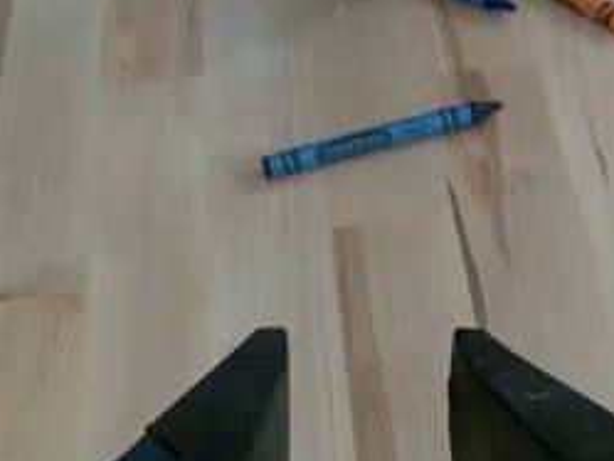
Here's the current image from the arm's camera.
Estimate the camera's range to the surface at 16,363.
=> 26.8 cm
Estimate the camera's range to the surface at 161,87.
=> 32.5 cm
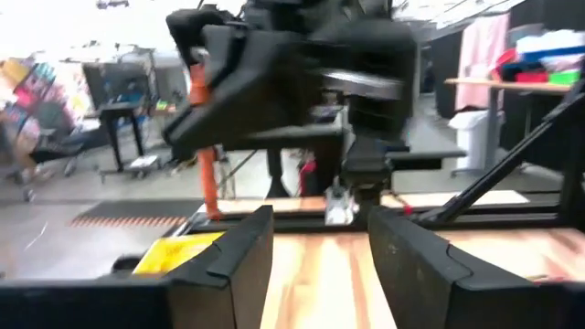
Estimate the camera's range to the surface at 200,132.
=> 16.7 cm
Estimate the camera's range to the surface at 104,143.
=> 465.6 cm
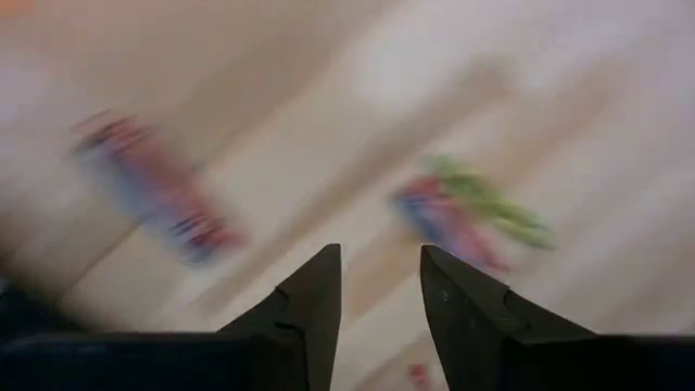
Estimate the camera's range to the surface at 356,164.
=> 20.3 cm
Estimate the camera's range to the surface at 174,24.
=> 16.6 cm
